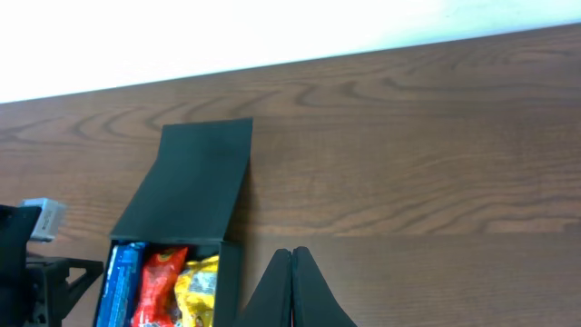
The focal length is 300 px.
The point at <435, 133> is at a depth of 19.6in.
The distance between the lens and the point at <556, 32> is 20.2in.
Out of the point at <33, 154> and the point at <386, 185>, closest to the camera is the point at <386, 185>.
Along the camera's viewing axis, the point at <329, 212> is 19.3in out.
The distance from the camera to the point at <192, 21> is 21.5in.
